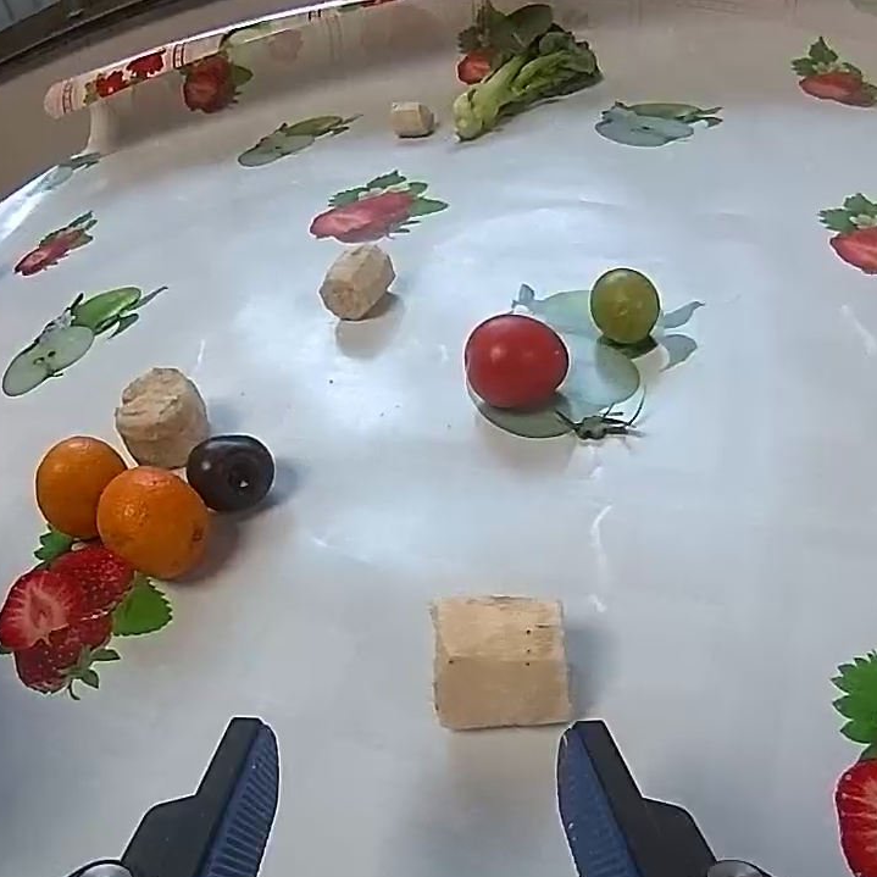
If the photo is trimmed a little at a time from the top, which of the orange at (151, 516) or the red tomato at (517, 362) gets cut off first?

The red tomato

After a horizontal flip of the picture, would the orange at (151, 516) sit further to the left or right than the green fruit at (626, 307)?

Right

If this photo were rotated 90 degrees clockwise, would the orange at (151, 516) be below or above the red tomato at (517, 362)?

Above

